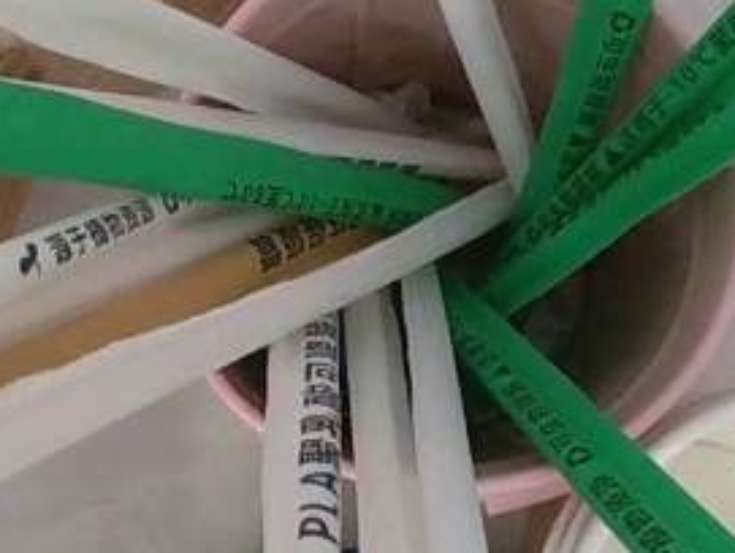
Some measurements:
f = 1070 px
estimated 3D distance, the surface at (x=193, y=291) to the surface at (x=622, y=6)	0.09 metres
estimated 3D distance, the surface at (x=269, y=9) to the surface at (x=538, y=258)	0.07 metres
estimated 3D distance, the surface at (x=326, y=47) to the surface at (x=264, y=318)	0.10 metres
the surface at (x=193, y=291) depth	0.13 metres
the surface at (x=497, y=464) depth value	0.18 metres
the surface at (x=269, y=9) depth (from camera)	0.18 metres
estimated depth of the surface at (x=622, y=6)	0.17 metres
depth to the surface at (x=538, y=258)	0.20 metres
